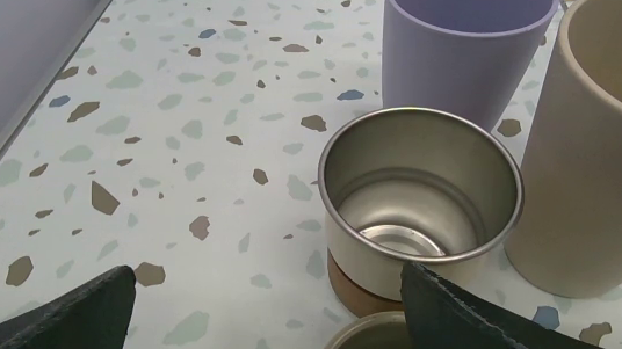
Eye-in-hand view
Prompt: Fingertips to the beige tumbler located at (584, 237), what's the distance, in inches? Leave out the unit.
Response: 5.0

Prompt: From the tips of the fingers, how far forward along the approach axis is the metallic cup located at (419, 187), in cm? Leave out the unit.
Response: 7.4

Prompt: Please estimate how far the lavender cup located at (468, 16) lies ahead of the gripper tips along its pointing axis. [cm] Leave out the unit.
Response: 16.4

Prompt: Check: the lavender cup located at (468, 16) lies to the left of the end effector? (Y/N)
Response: N

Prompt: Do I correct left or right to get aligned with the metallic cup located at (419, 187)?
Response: right

